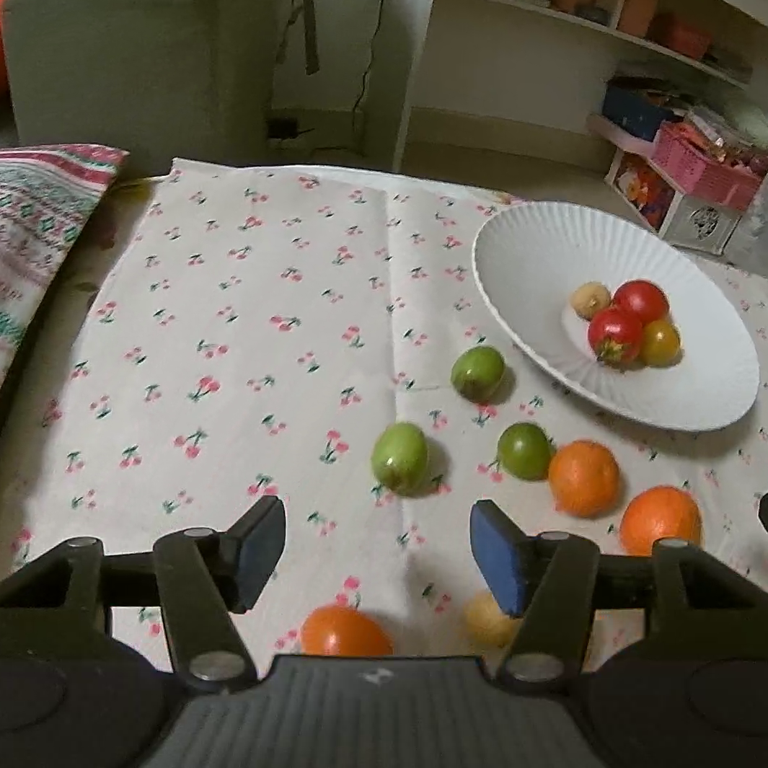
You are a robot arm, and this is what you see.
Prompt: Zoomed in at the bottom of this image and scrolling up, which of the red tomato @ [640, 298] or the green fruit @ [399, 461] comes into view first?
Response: the green fruit

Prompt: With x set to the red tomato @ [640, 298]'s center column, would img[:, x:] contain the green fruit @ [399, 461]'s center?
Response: no

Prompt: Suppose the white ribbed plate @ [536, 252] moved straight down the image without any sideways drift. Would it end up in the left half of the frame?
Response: no

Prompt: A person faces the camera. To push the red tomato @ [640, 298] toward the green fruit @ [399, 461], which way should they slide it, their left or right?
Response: right

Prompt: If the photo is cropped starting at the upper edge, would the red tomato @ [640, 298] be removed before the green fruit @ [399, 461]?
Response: yes

